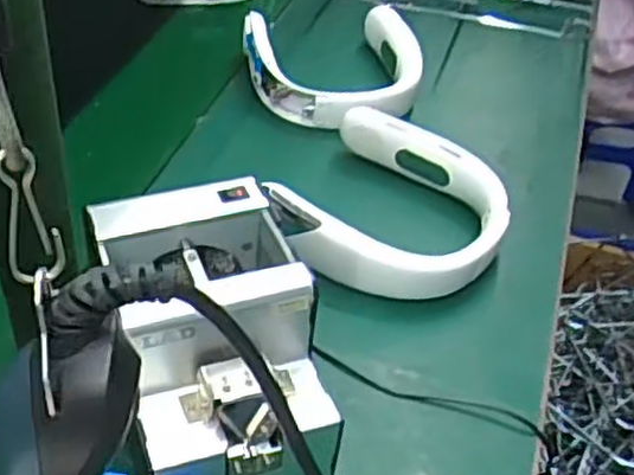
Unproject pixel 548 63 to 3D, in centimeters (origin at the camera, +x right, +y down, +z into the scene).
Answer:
(28.5, -21.7, 108.8)

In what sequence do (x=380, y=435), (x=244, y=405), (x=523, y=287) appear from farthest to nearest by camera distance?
(x=523, y=287), (x=380, y=435), (x=244, y=405)

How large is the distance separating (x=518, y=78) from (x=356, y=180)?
315 millimetres

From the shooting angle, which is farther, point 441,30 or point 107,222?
point 441,30

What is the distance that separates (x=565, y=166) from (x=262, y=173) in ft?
1.079

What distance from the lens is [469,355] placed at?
709mm

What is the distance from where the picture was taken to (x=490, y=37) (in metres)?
1.129

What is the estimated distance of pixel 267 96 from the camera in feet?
3.173

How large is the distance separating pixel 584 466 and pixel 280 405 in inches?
45.07

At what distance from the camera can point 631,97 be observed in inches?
67.02

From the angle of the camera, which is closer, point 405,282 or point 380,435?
point 380,435

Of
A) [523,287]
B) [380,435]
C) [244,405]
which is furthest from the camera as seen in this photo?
[523,287]

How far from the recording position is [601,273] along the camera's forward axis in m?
1.511

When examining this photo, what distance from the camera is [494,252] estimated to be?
0.762 meters

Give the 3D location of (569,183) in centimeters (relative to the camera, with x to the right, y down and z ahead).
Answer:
(25.8, -5.6, 89.8)

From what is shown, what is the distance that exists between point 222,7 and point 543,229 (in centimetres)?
62.4

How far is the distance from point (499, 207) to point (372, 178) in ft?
0.503

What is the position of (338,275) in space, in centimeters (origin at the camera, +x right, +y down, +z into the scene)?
(1.8, 3.4, 73.8)

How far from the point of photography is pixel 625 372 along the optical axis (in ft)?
4.278

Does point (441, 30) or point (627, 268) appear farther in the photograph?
point (627, 268)

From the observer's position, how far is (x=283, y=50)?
3.680 ft

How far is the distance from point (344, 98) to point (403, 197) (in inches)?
5.17

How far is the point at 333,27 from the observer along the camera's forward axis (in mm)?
1112
